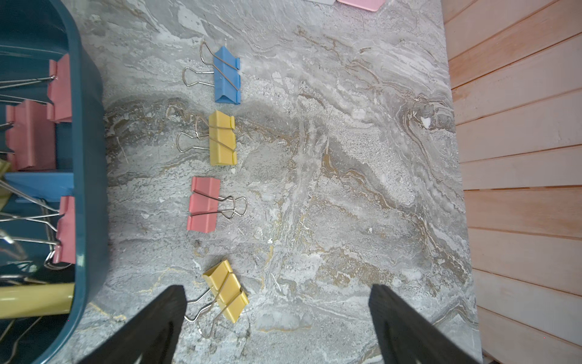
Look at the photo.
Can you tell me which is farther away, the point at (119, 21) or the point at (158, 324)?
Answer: point at (119, 21)
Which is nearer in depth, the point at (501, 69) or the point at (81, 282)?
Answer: point at (81, 282)
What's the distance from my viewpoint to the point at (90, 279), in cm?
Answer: 13.7
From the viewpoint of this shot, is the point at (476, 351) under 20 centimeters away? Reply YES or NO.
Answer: NO
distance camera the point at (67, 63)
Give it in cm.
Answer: 17.3
